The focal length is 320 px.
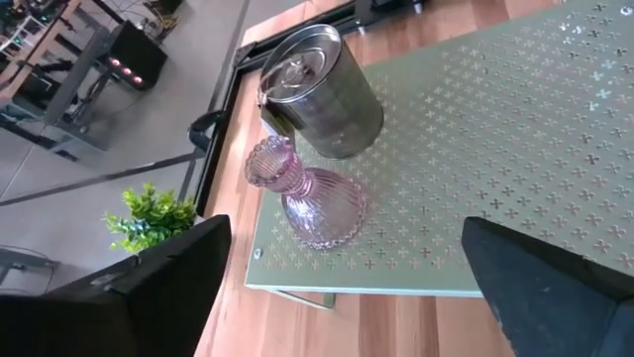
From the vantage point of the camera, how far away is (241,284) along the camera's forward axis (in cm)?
48.6

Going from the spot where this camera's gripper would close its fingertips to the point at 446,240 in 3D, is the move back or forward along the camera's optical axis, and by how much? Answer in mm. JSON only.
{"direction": "forward", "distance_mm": 111}

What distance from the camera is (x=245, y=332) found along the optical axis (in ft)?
1.45

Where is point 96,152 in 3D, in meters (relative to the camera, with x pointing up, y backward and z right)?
(0.299, -3.277, -2.300)

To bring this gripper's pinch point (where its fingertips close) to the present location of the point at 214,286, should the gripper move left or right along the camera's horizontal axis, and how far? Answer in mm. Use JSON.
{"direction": "left", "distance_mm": 41}

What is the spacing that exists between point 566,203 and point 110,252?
108.03 inches

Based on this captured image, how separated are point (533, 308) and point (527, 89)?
0.22 metres

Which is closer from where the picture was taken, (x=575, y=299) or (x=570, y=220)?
(x=575, y=299)

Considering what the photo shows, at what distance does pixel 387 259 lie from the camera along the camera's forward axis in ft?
0.77

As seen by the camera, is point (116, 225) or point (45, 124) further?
point (45, 124)

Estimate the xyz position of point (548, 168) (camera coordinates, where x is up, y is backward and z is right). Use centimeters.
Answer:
(0.9, -21.1, 15.2)

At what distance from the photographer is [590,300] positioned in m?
0.06

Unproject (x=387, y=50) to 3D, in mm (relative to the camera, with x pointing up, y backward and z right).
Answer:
(235, -572, 122)

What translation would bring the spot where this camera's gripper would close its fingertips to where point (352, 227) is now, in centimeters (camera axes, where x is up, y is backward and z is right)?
(-1.8, -14.7, 1.6)

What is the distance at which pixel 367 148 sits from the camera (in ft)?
0.96

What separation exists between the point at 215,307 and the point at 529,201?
0.45 m

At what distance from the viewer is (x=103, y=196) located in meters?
2.77

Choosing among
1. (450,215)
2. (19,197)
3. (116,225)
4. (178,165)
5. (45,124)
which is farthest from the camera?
(19,197)

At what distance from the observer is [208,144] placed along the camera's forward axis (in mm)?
714

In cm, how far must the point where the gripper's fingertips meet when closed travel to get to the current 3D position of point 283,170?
10.9

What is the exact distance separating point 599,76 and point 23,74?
11.924 ft

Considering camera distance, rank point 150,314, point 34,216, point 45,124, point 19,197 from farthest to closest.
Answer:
point 19,197
point 34,216
point 45,124
point 150,314

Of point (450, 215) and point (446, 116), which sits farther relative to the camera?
point (446, 116)

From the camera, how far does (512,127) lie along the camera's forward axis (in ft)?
0.77

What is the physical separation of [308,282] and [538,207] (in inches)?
6.72

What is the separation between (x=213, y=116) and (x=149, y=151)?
243.2cm

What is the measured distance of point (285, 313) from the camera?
16.78 inches
